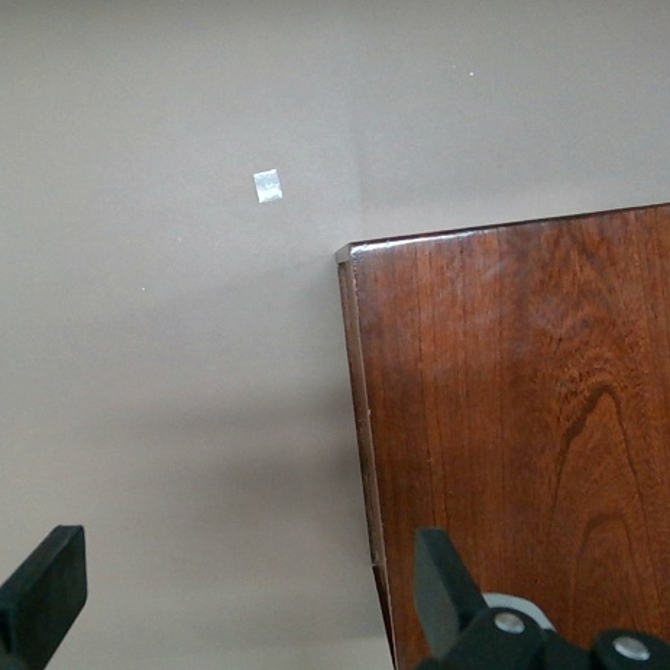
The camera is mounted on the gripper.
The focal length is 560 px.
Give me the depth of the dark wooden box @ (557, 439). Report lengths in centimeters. approx. 37.2cm
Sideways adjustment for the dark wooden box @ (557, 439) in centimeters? 19.1cm right
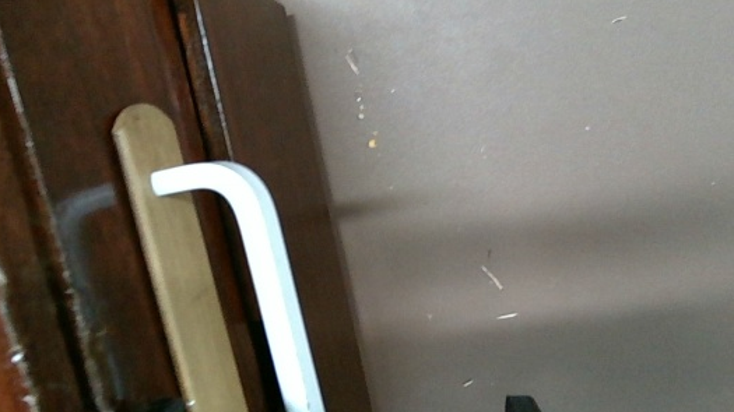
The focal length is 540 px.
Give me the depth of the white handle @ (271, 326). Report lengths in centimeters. approx. 16.0cm
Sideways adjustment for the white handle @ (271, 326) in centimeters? 2.2cm left
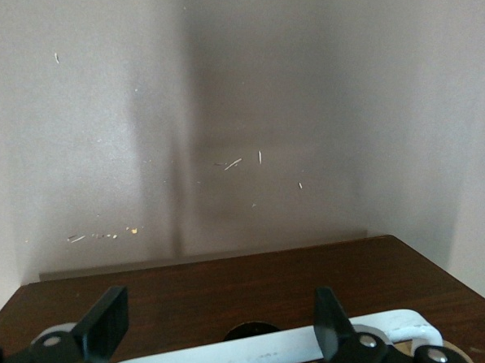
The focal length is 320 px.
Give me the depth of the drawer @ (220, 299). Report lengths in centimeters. approx. 22.4cm
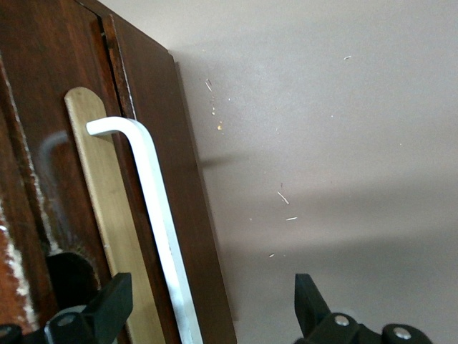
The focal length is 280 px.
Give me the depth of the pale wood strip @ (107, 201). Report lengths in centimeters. approx. 15.6cm
